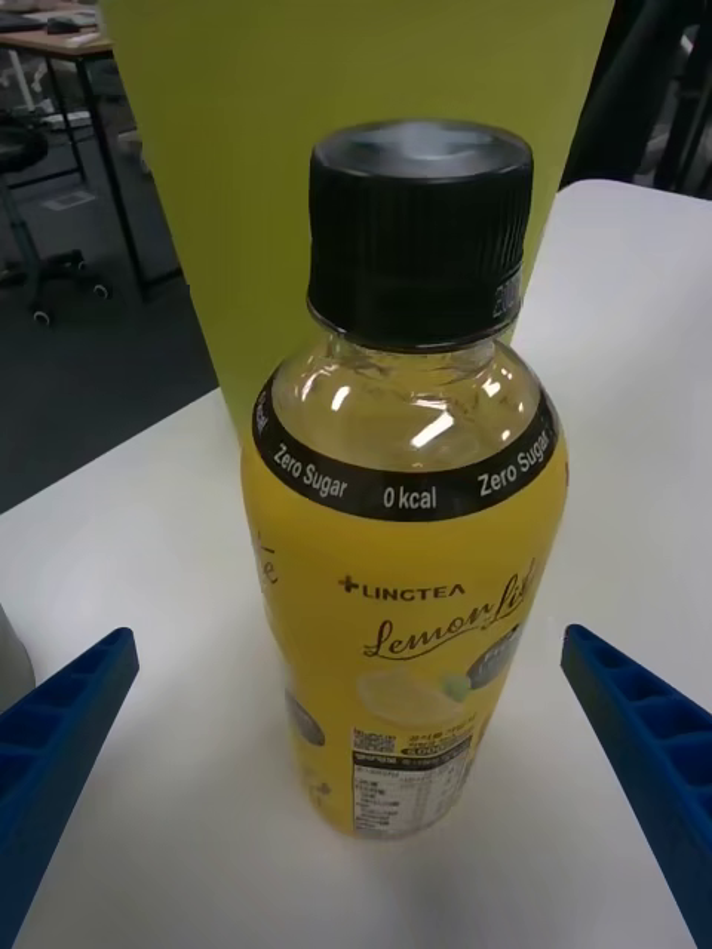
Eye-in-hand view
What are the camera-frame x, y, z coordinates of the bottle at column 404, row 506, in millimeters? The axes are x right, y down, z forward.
[7, 4, 87]
